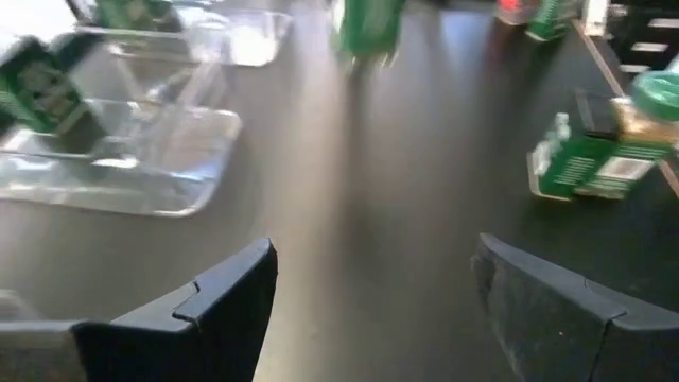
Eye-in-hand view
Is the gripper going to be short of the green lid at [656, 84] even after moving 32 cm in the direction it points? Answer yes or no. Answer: No
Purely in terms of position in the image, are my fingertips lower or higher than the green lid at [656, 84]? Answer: Lower
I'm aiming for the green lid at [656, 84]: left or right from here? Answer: Right
